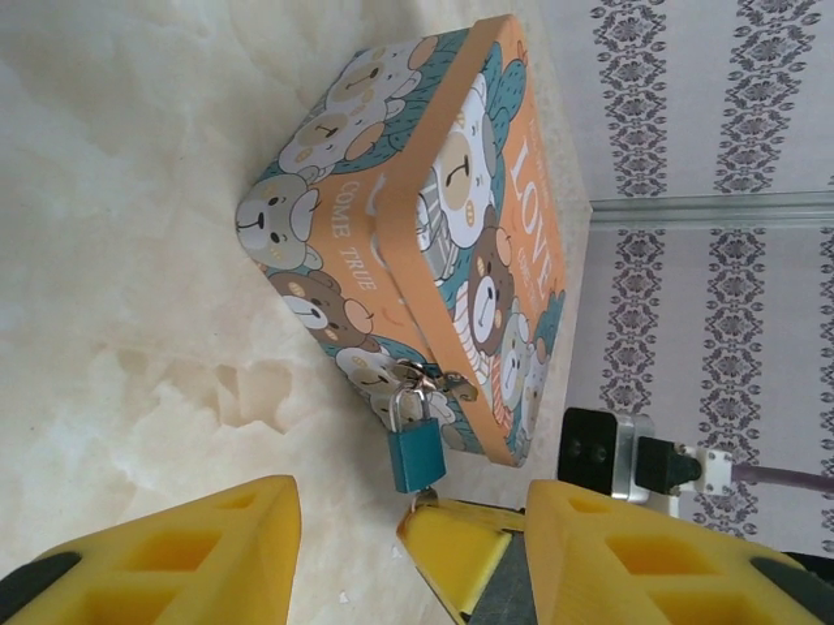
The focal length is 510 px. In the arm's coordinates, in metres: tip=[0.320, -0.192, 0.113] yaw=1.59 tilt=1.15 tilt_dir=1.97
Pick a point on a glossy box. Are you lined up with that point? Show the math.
Glossy box: at (430, 222)
Spot straight below the gripper: (81, 425)
Offset right in the image ≈ 0.059 m
Offset up in the image ≈ 0.056 m
Image right, in the arm's axes = (cos(yaw), sin(yaw)) = (cos(1.59), sin(1.59)) = (-0.019, 1.000)
Image up, in the arm's axes = (-sin(yaw), cos(yaw)) = (-1.000, -0.019)
Move = offset right × image right + offset up × image up = 0.059 × (-0.019, 1.000) + 0.056 × (-1.000, -0.019) = (-0.057, 0.058) m
New position = tip + move = (0.320, -0.192) + (-0.057, 0.058) = (0.263, -0.134) m
Length of the move = √((-0.057)² + 0.058²) = 0.081 m
Lined up (within 0.02 m)? 0.081 ≥ 0.02, so no
